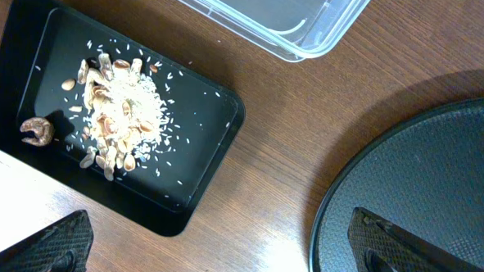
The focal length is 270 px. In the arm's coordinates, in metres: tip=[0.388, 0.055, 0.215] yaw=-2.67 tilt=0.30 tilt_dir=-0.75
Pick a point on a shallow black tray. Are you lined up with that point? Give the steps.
Shallow black tray: pixel (9, 63)
Going straight down, the gripper lands at: (241, 127)
Gap right in the image ≈ -0.261 m
Gap up in the image ≈ 0.068 m
Image right, in the arm's axes = (cos(yaw), sin(yaw)) = (cos(-2.67), sin(-2.67)) = (-0.891, -0.454)
Image up, in the arm's axes = (-sin(yaw), cos(yaw)) = (0.454, -0.891)
Move = gap right × image right + gap up × image up = -0.261 × (-0.891, -0.454) + 0.068 × (0.454, -0.891) = (0.263, 0.058) m
Goal = tip + move = (0.388, 0.055) + (0.263, 0.058) = (0.651, 0.113) m
Length of the move = √(0.263² + 0.058²) = 0.269 m
Lined up (within 0.02 m)? 0.269 ≥ 0.02, so no
